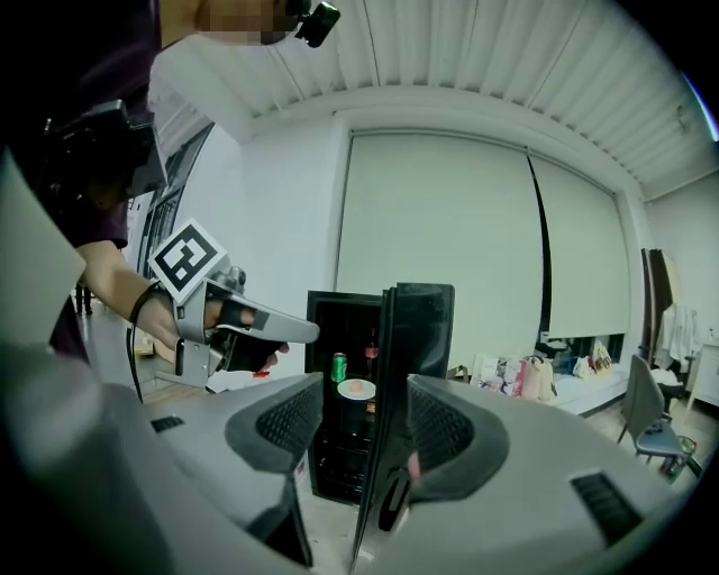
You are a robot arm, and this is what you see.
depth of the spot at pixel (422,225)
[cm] 115.1 centimetres
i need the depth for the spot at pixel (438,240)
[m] 1.137 metres
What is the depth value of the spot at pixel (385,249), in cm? 118.6 centimetres
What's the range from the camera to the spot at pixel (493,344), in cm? 107.2 centimetres
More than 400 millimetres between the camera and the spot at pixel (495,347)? yes
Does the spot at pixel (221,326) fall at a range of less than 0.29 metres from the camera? yes
